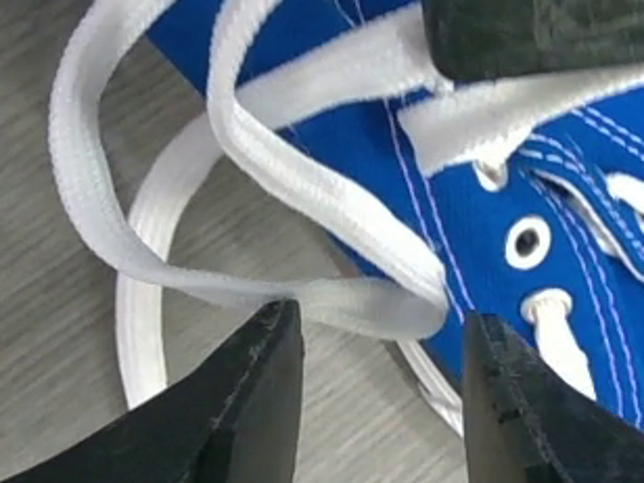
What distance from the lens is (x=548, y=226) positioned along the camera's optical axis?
0.522 ft

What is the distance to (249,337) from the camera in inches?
5.05

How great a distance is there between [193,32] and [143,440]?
0.068 m

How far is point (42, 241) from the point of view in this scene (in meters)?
0.182

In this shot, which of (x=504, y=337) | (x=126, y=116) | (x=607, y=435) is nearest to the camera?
(x=607, y=435)

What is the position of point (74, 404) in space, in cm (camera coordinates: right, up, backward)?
(-5.1, -3.4, -19.2)

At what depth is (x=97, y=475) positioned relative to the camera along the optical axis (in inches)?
3.20

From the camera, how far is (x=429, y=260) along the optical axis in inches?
5.48

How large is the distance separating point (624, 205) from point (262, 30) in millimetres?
90

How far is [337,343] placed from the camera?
211mm

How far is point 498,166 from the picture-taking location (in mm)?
153

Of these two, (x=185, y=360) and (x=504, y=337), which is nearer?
(x=504, y=337)

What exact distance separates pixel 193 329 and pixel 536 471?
127mm

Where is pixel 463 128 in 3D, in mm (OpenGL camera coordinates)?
(19, 15, -122)

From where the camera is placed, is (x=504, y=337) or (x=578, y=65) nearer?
(x=578, y=65)

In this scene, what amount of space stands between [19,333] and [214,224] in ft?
0.144

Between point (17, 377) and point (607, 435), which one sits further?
point (17, 377)

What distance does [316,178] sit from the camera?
12.3cm

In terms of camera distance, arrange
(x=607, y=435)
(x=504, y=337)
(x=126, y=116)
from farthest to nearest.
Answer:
(x=126, y=116)
(x=504, y=337)
(x=607, y=435)

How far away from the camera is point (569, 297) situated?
0.166 meters

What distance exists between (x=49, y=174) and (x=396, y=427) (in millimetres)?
101

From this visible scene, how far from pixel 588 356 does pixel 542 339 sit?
1.3cm

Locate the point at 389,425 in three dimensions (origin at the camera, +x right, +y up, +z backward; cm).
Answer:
(1.7, -4.5, -22.1)
